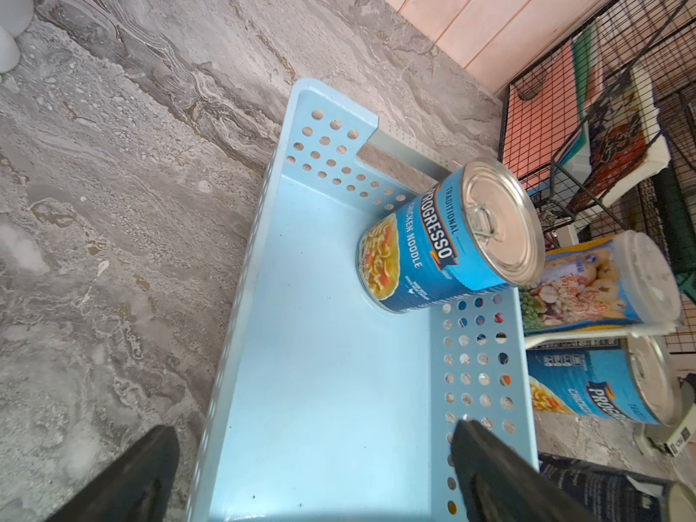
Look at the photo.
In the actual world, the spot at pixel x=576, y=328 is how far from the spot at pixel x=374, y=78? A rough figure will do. Approximately 31 centimeters
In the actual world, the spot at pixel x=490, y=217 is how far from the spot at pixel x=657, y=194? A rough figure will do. Approximately 44 centimeters
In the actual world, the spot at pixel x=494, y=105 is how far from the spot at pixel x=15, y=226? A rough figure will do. Approximately 60 centimeters
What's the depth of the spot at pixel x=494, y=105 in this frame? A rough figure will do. Approximately 51 centimeters
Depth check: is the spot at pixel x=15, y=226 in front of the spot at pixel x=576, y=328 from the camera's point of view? Yes
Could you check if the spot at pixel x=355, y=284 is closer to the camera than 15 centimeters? No
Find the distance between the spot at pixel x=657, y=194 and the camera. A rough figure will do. Approximately 46 centimeters
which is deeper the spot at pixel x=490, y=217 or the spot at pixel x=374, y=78 The spot at pixel x=374, y=78
